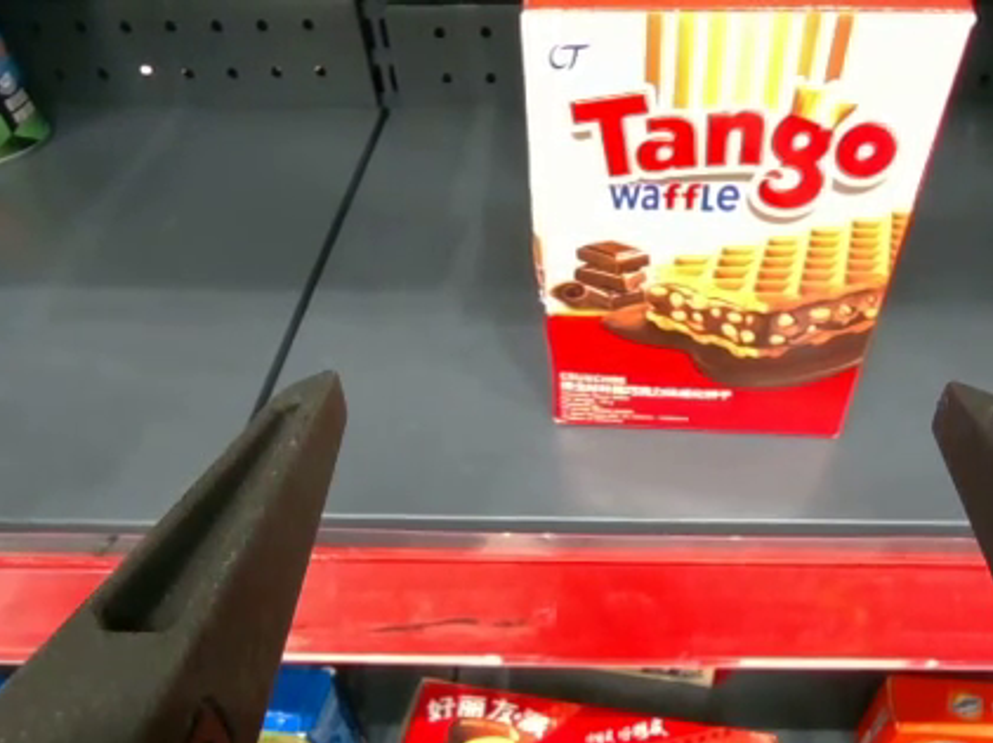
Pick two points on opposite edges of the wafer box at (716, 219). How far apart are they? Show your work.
Real span ≈ 9.7 cm
Edges: (534, 219), (911, 219)
Span in pixels = 911 - 534 = 377 px
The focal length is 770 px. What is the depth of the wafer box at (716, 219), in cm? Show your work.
Depth = focal length × real span / span in pixels = 770 × 9.7 / 377 = 19.8 cm
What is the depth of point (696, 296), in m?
0.218
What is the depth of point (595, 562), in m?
0.230
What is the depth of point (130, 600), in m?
0.079
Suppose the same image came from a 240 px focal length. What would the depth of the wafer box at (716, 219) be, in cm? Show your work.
Depth = focal length × real span / span in pixels = 240 × 9.7 / 377 = 6.2 cm
